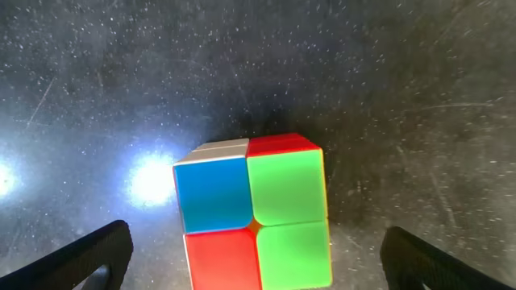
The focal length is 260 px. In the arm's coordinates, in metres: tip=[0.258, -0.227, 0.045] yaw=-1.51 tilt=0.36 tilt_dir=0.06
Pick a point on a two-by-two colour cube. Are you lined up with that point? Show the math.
Two-by-two colour cube: pixel (251, 217)
Where the gripper would land: (257, 228)
Gap right in the image: about -0.001 m
Gap up in the image: about 0.009 m
Image right, in the arm's axes = (cos(yaw), sin(yaw)) = (cos(-1.51), sin(-1.51)) = (0.061, -0.998)
Image up, in the arm's axes = (-sin(yaw), cos(yaw)) = (0.998, 0.061)
Move = gap right * image right + gap up * image up = -0.001 * (0.061, -0.998) + 0.009 * (0.998, 0.061) = (0.009, 0.002) m
Goal = tip + move = (0.258, -0.227) + (0.009, 0.002) = (0.267, -0.225) m
Length of the move = sqrt(0.009^2 + 0.002^2) = 0.009 m
Lined up (within 0.02 m)? 0.009 < 0.02, so yes
